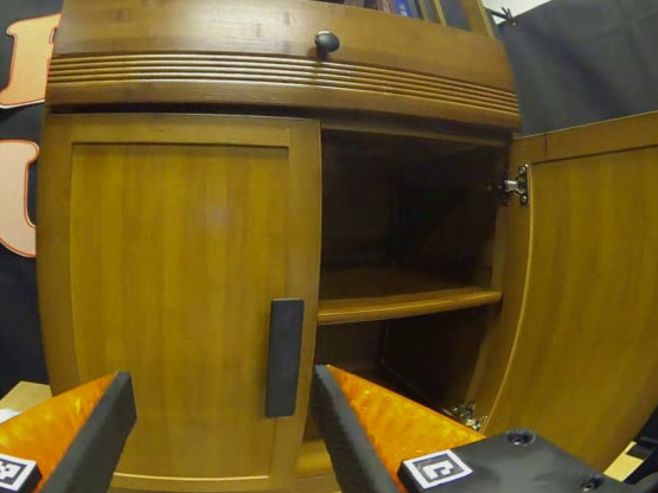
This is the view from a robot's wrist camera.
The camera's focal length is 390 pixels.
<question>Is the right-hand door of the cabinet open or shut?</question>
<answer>The right-hand door is open.</answer>
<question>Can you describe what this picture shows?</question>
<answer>A gripper with orange-lined fingers is in front of a brown wooden cabinet that has a drawer above two doors and dark cloth behind it.</answer>
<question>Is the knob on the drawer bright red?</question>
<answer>No, it's dark, close to black.</answer>
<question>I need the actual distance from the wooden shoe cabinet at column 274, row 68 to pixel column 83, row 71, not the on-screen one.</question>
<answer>190mm.</answer>
